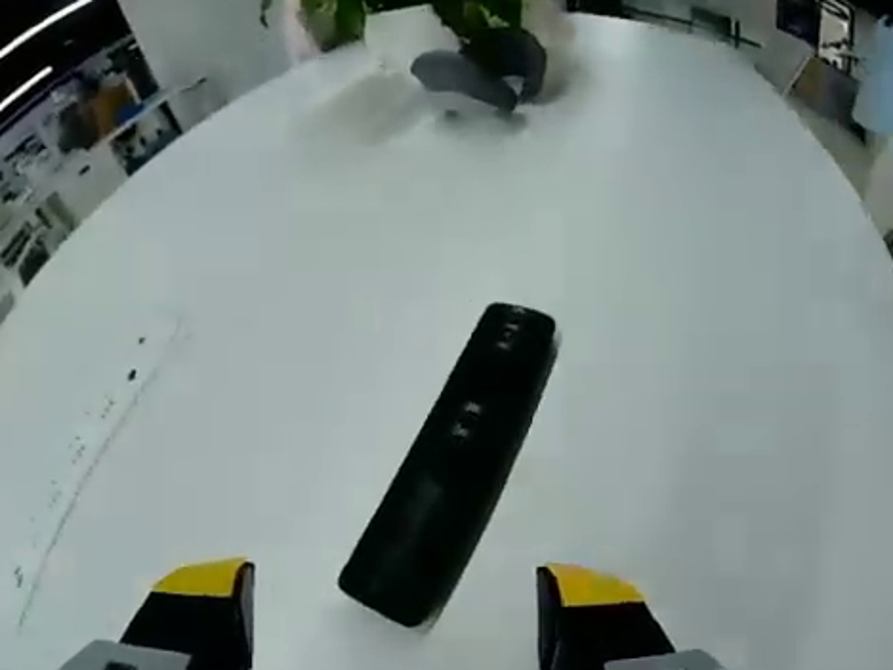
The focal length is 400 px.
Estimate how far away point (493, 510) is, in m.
0.16
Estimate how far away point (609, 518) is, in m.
0.14
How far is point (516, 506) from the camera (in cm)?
15.6
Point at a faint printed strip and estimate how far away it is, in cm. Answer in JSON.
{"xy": [94, 449], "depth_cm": 23.0}
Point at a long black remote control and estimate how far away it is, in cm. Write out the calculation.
Pixel: (453, 464)
Opposite edges: (416, 438), (504, 487)
Span in pixels = √((504 - 416)² + (487 - 438)²) = 101 px
Physical span ≈ 4.3 cm
Distance = focal length · physical span / span in pixels = 400 · 4.3 / 101 = 17.0 cm
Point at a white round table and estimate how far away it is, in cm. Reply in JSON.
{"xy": [724, 314], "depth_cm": 17.7}
